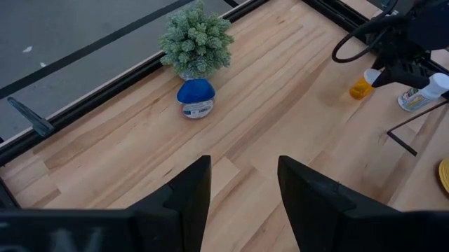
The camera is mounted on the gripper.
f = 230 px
- In a frame centered on the small orange bottle at 362,88 with image x pointing right, is the x coordinate of the blue-capped bottle at 195,95 positive or negative?
[A] positive
[B] negative
- B
- Knock the blue-capped bottle at 195,95 into the small orange bottle at 362,88: which way does the small orange bottle at 362,88 go on camera, left or right?
[A] right
[B] left
- A
